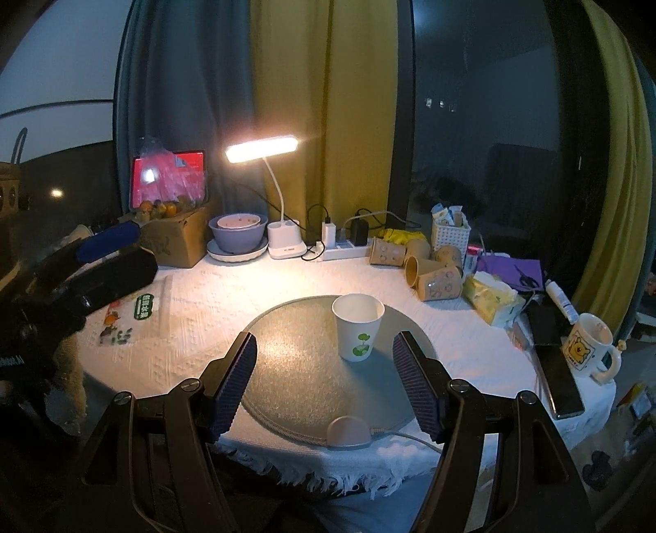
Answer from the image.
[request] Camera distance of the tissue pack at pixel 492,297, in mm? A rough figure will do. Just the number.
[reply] 408
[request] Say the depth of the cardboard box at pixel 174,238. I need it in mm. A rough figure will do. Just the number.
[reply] 542
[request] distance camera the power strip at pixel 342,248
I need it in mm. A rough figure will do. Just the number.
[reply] 673
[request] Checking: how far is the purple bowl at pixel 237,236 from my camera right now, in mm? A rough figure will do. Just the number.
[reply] 610
